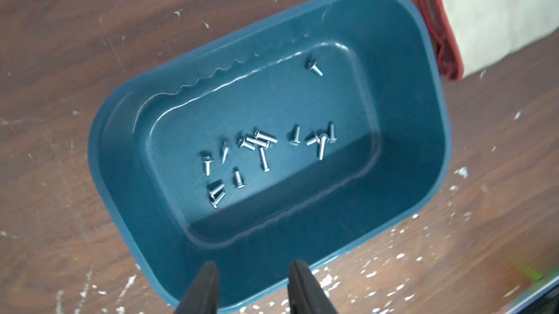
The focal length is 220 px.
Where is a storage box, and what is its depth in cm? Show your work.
Position in the image: (118, 158)
Endpoints: (116, 225), (438, 77)
Size in the image = sqrt((438 - 116)^2 + (225 - 77)^2) = 354 px
Physical size: about 24.2 cm
Distance from the camera = focal length * physical size / size in the image = 220 * 24.2 / 354 = 15.0 cm
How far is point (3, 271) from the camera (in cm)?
19.1
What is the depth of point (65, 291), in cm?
20.1
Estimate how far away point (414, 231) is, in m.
0.254
